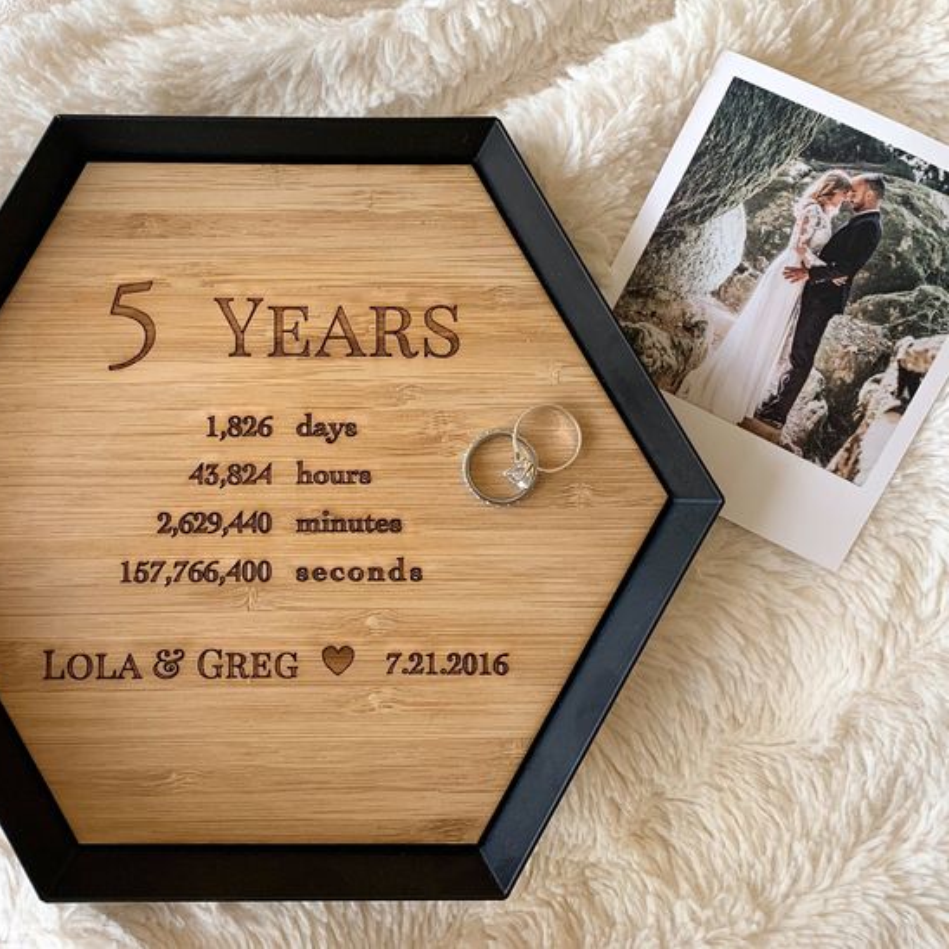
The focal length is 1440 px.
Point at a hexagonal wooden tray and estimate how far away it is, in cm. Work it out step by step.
Pixel: (250, 492)
Edge pixels: (174, 118), (374, 894)
Size in the image = √((374 − 174)² + (894 − 118)²) = 801 px
True size ≈ 22.6 cm
Distance = focal length × true size ÷ size in the image = 1440 × 22.6 ÷ 801 = 40.6 cm
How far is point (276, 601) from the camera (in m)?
0.405
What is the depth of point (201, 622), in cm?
40.5
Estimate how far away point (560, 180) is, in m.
0.441
